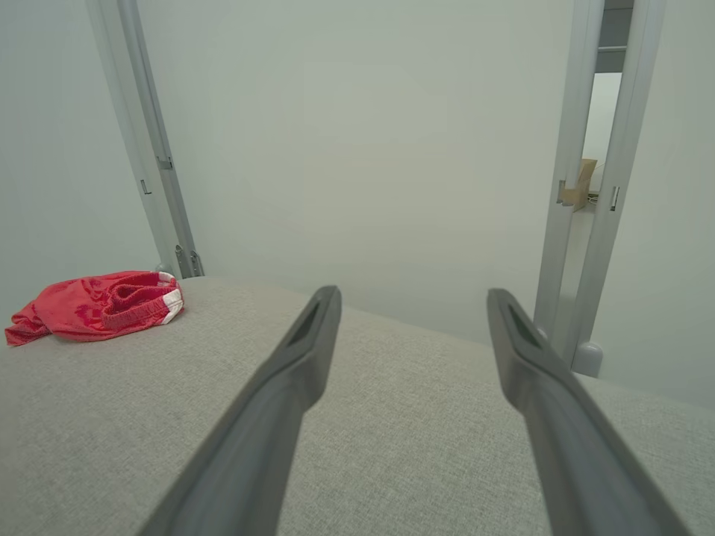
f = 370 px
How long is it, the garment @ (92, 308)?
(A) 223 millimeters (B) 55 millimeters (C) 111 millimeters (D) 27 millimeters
(A)
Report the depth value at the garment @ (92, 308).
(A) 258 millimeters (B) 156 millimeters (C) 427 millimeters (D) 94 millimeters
(C)
